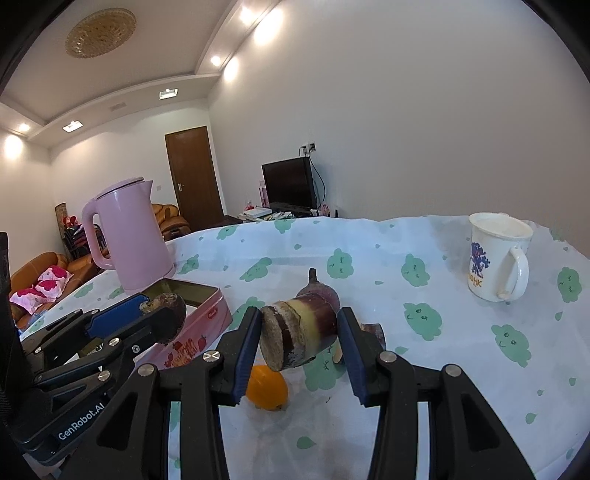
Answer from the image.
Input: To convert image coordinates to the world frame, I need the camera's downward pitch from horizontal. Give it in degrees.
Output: 19
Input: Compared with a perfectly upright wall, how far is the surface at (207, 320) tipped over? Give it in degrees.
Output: 3
